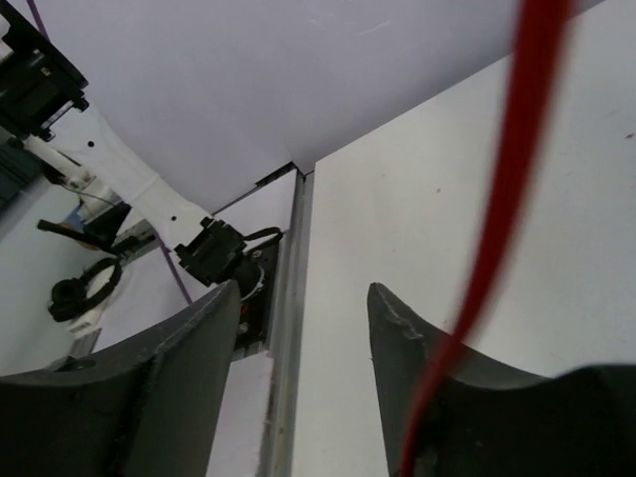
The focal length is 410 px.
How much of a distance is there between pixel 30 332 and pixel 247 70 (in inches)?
82.69

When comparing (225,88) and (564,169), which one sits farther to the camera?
(225,88)

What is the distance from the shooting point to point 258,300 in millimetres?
608

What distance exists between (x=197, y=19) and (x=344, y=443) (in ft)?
2.175

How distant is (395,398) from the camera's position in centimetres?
10.6

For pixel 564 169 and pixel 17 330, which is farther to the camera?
pixel 17 330

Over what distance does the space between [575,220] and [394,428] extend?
1.222 feet

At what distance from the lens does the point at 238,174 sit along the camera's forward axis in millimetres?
874

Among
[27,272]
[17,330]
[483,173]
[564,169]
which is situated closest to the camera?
[564,169]

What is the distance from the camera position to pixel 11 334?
205.5 cm

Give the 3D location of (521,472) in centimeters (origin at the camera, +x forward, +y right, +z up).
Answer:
(5.0, 2.5, -2.9)

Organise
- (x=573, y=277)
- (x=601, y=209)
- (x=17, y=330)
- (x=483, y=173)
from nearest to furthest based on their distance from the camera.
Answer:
1. (x=573, y=277)
2. (x=601, y=209)
3. (x=483, y=173)
4. (x=17, y=330)

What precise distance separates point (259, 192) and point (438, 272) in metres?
0.512

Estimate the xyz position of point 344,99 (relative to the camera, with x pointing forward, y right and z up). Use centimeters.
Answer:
(76.1, 4.9, 25.5)

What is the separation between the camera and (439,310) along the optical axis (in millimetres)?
417

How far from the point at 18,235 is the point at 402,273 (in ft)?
8.530

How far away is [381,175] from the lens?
0.648 m

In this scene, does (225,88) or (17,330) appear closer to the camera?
(225,88)

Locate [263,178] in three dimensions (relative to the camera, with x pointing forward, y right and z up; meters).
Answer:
(0.882, -0.115, 0.127)

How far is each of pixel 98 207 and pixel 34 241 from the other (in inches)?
49.20

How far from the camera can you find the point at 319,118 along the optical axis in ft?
2.579

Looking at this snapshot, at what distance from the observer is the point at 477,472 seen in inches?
2.41

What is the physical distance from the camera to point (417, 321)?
0.352 ft
